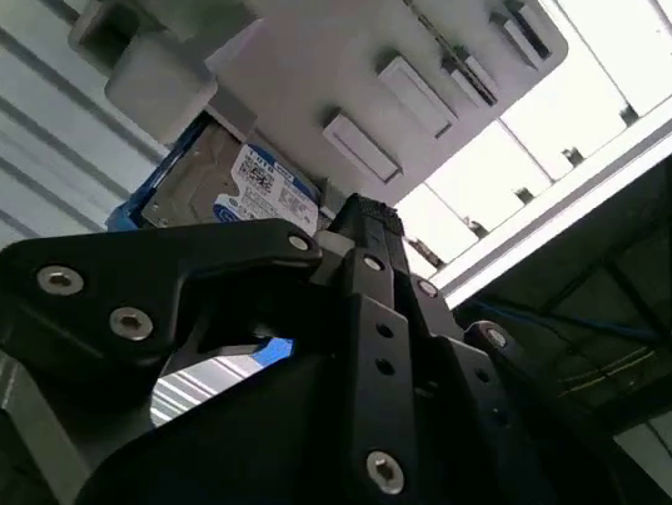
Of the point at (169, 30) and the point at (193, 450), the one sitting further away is the point at (169, 30).
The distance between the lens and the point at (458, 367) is 9.2 centimeters.
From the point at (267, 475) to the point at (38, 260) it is 4.5 centimeters.
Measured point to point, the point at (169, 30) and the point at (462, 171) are 20.5 centimeters apart.
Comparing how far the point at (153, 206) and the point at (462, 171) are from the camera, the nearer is the point at (153, 206).
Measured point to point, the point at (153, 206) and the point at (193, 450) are 15.1 centimeters apart.
